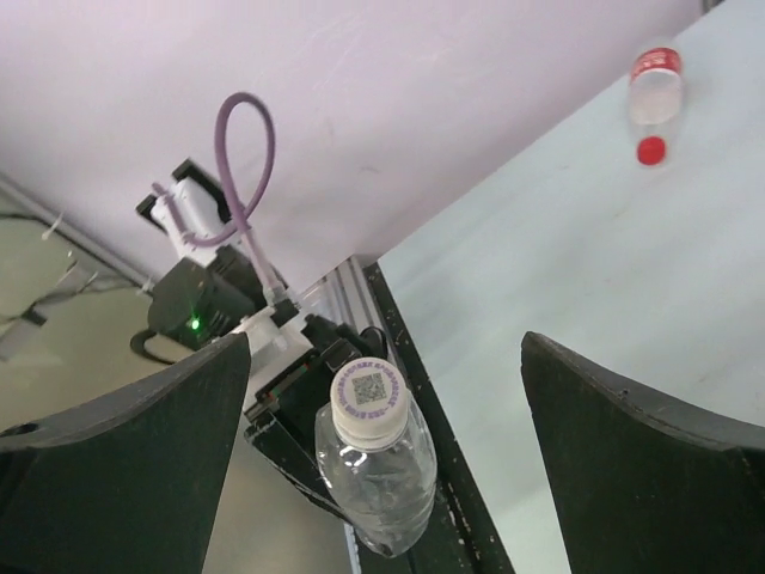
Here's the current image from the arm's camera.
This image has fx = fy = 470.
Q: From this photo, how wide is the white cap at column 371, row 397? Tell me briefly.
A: Around 3.0 cm across.
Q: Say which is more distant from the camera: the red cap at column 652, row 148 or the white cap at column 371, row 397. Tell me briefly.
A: The red cap sits farther back.
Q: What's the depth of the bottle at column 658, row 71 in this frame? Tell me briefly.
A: The camera is 61.1 cm from the bottle at column 658, row 71.
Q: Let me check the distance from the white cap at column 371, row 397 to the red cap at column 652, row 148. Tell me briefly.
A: Approximately 55.5 cm.
